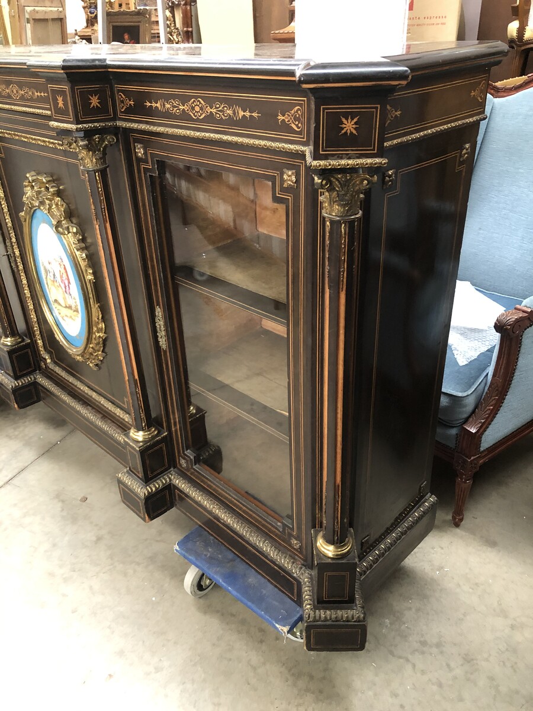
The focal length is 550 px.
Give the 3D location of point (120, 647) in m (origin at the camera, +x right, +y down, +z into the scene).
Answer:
(-0.34, 0.68, 1.27)

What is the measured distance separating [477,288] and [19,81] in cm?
161

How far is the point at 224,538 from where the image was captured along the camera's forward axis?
1.30 m

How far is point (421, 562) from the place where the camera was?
1.46 m

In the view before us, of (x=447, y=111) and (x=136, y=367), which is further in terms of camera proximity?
(x=136, y=367)

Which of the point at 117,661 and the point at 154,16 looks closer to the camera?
the point at 117,661

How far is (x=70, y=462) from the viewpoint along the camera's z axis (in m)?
1.85

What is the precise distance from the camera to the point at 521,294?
191cm

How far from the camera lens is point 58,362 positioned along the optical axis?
1706mm

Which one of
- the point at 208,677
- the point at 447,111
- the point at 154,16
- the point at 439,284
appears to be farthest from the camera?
the point at 154,16

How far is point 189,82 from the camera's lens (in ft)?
2.72

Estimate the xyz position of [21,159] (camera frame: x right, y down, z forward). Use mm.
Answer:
(-608, -486, 1350)

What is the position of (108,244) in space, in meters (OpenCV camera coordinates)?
(-0.32, -0.22, 1.09)

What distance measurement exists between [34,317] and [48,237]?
0.41 metres

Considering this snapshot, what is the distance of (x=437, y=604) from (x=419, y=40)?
4.32 ft

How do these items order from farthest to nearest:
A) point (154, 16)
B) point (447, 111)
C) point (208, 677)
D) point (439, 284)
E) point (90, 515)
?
point (154, 16) > point (90, 515) > point (208, 677) > point (439, 284) > point (447, 111)

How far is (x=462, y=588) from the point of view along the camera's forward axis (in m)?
1.39

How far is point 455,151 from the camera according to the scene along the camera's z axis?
0.92 m

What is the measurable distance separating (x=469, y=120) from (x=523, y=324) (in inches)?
23.0

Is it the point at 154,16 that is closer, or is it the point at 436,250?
the point at 436,250

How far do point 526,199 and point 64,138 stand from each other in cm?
150

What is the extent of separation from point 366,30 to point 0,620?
150 cm

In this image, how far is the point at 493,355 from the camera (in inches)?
60.2
